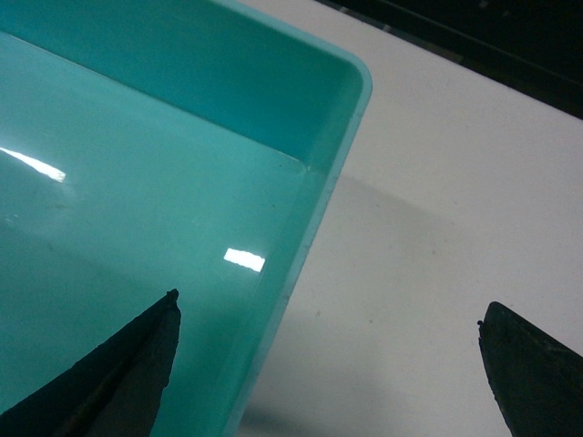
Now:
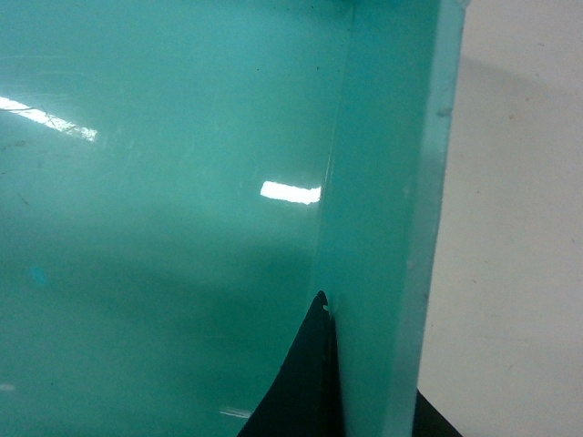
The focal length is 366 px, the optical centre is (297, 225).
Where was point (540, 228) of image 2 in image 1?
[467, 340]
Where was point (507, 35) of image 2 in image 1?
[452, 198]
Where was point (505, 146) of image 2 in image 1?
[446, 278]
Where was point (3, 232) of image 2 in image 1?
[84, 314]
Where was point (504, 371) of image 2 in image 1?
out of view
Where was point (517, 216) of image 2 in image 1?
[452, 330]
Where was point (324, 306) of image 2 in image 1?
on the gripper
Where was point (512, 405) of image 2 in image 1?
out of view
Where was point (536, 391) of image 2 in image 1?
out of view
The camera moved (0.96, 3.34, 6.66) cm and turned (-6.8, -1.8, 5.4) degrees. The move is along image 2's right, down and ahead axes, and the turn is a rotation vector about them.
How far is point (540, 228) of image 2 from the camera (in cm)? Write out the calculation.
Same point in image 1: (467, 340)
Lens distortion: small
Corrected for the turn = (467, 340) rotated by (6.8, 1.8, -5.4) degrees = (484, 279)
Disparity in x = 484 - 540 = -56 px
Pixels from centre = 484 - 297 = 187 px
Depth = (focal length * move right - pixels from centre * move ahead) / disparity = (366 * 0.96 - 187 * 6.66) / (-56) = (351.36 - 1245.42) / (-56) = -894.06 / (-56) = 16.0 cm
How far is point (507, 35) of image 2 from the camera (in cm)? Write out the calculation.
Same point in image 1: (452, 198)
Lens distortion: small
Corrected for the turn = (452, 198) rotated by (6.8, 1.8, -5.4) degrees = (463, 137)
Disparity in y = 137 - 35 = 102 px
Pixels from centre = 137 - 225 = -88 px
Depth = (focal length * move down - pixels from centre * move ahead) / disparity = (366 * 3.34 - (-88) * 6.66) / 102 = (1222.44 - (-586.08)) / 102 = 1808.52 / 102 = 17.7 cm
